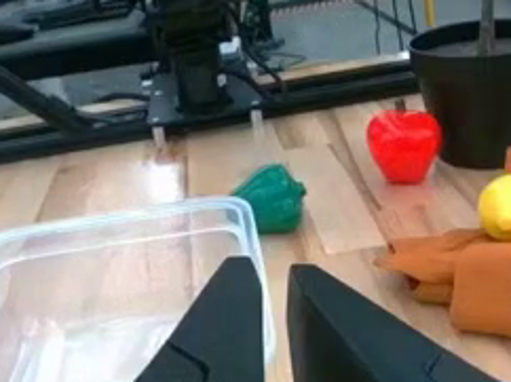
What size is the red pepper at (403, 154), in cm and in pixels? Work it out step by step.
Actual size ≈ 5.6 cm
Endpoints: (403, 110), (403, 182)
Apparent size = 182 − 110 = 72 px
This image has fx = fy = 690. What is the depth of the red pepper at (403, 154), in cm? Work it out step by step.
Distance from the camera = focal length × actual size ÷ apparent size = 690 × 5.6 ÷ 72 = 53.7 cm
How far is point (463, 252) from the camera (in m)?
0.390
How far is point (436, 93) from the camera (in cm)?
54.5
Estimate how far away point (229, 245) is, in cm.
41.4
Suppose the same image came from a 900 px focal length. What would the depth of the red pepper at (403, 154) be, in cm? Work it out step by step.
Distance from the camera = focal length × actual size ÷ apparent size = 900 × 5.6 ÷ 72 = 70.0 cm
